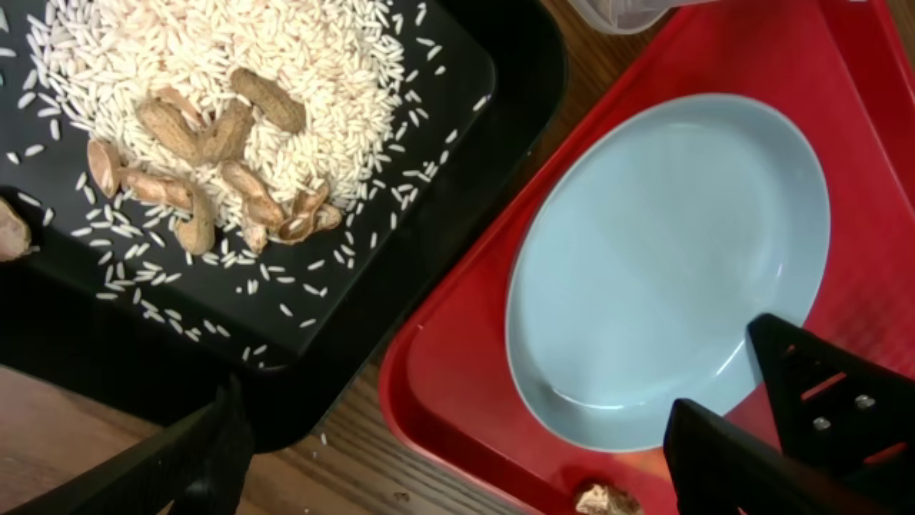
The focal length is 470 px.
the plate at (x=675, y=248) width estimate = 19 cm
